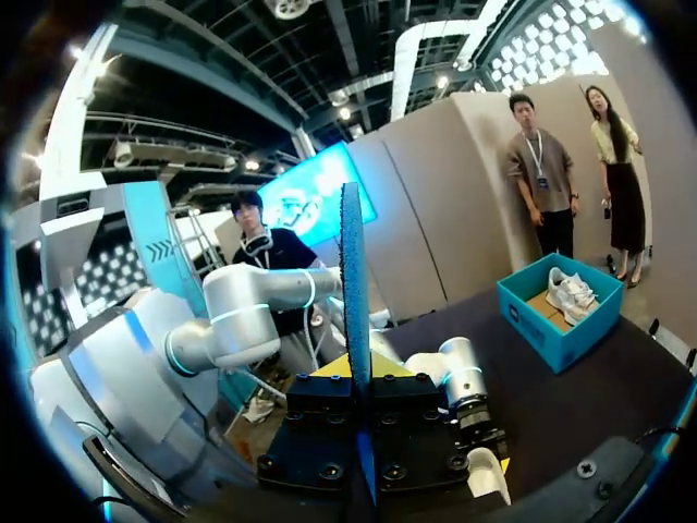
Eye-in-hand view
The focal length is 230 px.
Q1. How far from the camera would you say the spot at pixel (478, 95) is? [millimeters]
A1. Roughly 1270 mm.

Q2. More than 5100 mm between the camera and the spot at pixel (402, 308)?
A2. No.

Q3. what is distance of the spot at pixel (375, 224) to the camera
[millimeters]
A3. Roughly 2030 mm.

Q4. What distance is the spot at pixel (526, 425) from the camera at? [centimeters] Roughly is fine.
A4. Roughly 33 cm.

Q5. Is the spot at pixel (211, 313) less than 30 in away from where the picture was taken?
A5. Yes.

